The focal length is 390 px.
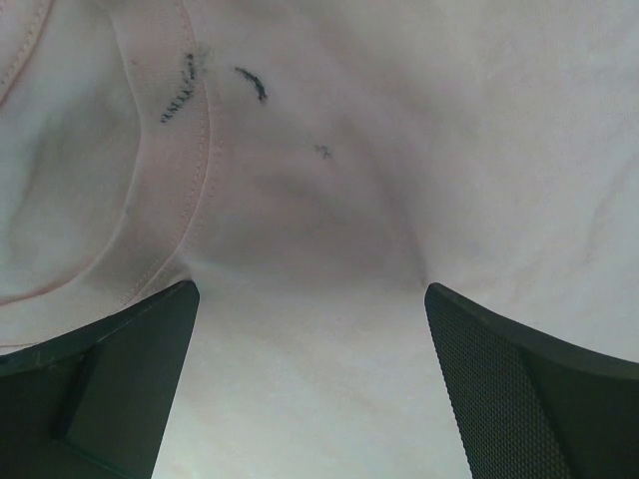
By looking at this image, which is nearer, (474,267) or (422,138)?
(422,138)

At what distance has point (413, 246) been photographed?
14.9 centimetres

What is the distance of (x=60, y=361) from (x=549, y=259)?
16.6 centimetres

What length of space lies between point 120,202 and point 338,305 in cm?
9.0

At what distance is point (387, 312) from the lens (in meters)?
0.163

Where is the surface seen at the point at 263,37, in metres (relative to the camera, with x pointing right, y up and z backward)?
(-0.014, 0.059, -0.111)

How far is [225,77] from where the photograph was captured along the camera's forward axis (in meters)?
0.115

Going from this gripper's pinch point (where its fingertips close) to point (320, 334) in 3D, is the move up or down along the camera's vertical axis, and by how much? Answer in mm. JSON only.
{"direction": "down", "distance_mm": 21}

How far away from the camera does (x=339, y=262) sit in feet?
0.491

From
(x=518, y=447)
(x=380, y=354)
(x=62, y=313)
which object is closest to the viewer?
(x=518, y=447)

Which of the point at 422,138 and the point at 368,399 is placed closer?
the point at 422,138

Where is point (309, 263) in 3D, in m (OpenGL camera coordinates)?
(-0.001, -0.008, -0.149)

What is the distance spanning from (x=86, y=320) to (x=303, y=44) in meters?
0.131

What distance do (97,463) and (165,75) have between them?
0.333 feet

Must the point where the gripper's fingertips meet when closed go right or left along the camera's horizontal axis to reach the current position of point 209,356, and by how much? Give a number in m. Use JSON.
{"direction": "left", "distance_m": 0.043}

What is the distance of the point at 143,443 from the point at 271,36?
118mm

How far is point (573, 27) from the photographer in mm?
115

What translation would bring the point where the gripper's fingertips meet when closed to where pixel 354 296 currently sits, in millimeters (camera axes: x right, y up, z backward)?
(19, -4, -9)

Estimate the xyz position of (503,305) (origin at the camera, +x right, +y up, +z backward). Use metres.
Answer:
(0.082, -0.027, -0.166)

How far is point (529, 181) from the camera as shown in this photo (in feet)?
0.454

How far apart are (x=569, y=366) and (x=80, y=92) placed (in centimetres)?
14.1

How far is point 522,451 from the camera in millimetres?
80

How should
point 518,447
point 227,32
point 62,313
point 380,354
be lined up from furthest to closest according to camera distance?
1. point 380,354
2. point 62,313
3. point 227,32
4. point 518,447

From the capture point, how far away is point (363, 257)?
0.149 meters

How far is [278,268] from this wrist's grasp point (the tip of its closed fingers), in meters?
0.014

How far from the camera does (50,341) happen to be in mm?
88

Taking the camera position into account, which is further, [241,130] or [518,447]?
[241,130]
